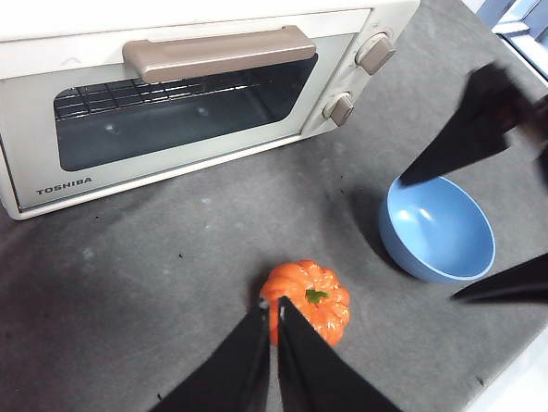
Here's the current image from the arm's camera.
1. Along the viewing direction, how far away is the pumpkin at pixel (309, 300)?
around 36.7 cm
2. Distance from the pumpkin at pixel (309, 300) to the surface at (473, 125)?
around 19.1 cm
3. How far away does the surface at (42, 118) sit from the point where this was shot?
around 26.6 cm
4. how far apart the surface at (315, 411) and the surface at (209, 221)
around 36.8 cm
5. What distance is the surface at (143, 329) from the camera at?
around 35.1 cm
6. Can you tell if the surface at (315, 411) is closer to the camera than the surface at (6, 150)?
yes
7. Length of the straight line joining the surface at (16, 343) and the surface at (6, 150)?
around 14.7 cm
